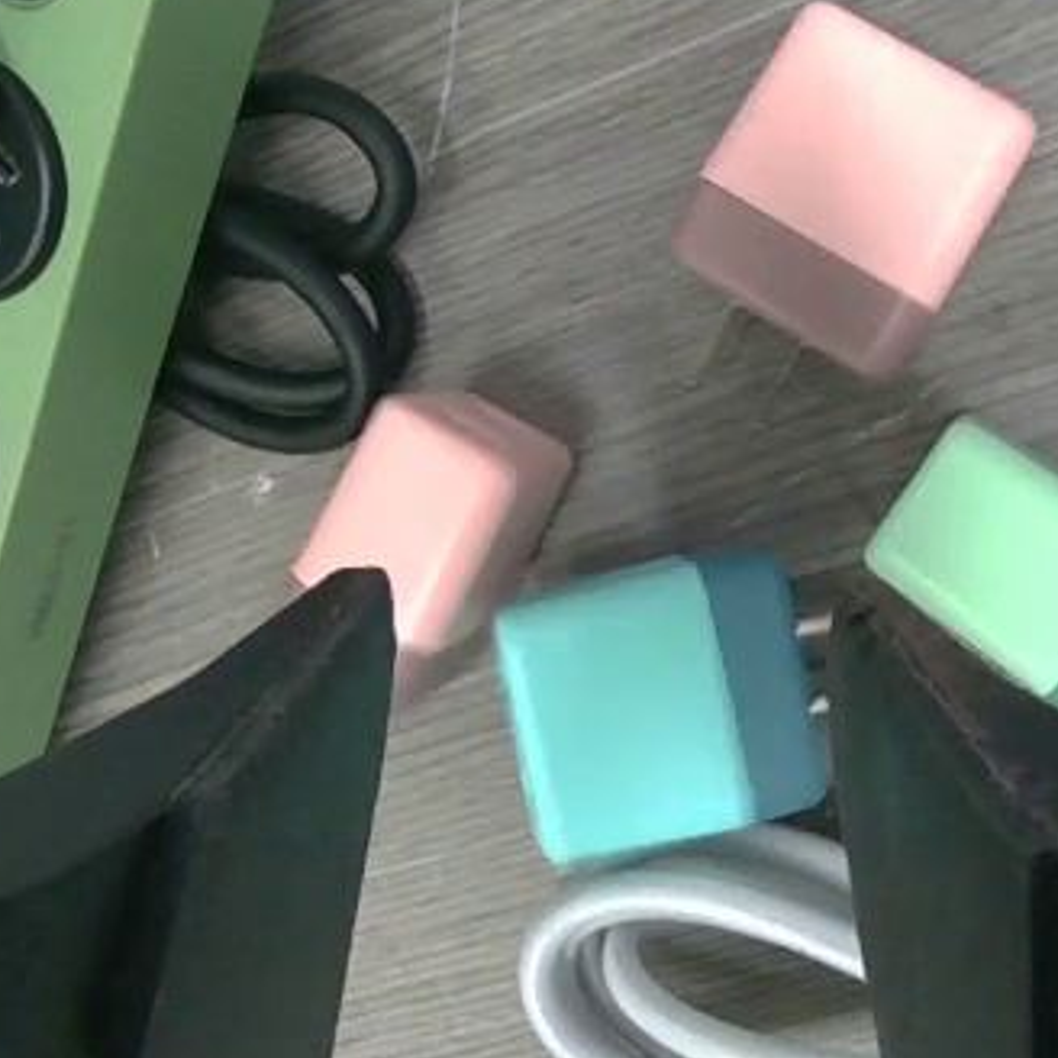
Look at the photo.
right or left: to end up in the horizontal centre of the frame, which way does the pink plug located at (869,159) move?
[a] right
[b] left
[b] left
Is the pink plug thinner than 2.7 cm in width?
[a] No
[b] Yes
[a] No
